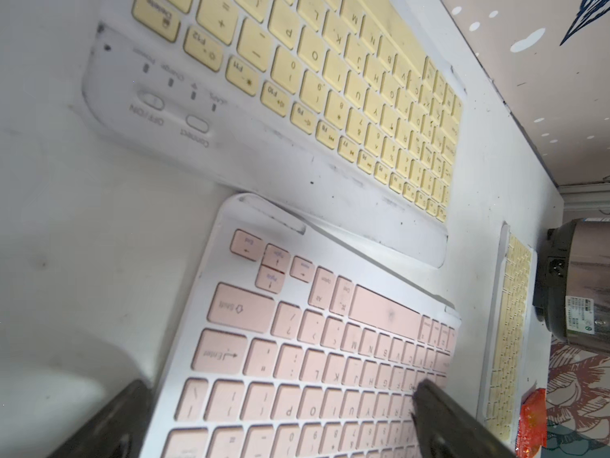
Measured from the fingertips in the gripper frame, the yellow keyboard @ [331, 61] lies 3 cm to the right, 10 cm up and 10 cm forward.
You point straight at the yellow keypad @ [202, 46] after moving 3 cm to the left and 10 cm up.
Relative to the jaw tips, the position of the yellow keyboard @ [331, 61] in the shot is higher.
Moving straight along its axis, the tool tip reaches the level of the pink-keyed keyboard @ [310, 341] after 4 cm.
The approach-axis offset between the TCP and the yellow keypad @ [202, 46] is 6 cm.
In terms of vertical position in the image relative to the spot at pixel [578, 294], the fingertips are further down.
